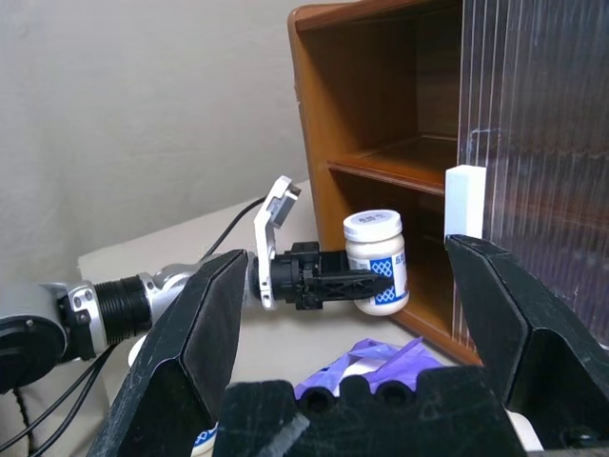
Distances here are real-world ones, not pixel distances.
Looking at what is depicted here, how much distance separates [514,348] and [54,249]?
88.3 cm

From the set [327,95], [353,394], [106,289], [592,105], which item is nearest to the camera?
[353,394]

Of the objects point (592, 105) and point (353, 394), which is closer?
point (353, 394)

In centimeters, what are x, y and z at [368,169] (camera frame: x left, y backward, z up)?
(-7.1, -40.1, 6.1)

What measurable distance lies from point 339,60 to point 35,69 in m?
0.58

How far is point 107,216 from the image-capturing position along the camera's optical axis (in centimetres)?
79.6

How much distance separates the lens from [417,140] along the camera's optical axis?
52.0cm

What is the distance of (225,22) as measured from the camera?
808 millimetres

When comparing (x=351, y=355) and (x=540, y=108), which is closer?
(x=540, y=108)

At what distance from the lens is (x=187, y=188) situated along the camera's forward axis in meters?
0.86

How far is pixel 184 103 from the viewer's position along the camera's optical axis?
0.81 meters

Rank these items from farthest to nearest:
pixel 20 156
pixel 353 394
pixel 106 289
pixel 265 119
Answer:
1. pixel 265 119
2. pixel 20 156
3. pixel 106 289
4. pixel 353 394

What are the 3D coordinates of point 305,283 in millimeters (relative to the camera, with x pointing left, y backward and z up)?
(-4, -374, -56)

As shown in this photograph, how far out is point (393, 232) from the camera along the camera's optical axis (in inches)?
14.60

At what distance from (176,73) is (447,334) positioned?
2.390 ft

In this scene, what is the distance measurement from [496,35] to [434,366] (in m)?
0.24

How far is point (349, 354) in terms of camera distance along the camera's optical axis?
31.2 cm

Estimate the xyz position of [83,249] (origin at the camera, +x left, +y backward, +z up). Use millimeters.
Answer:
(465, -789, -48)

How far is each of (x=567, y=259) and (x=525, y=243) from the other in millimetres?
27

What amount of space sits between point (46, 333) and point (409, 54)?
19.81 inches

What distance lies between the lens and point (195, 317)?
0.248ft

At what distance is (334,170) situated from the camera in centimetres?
47.1
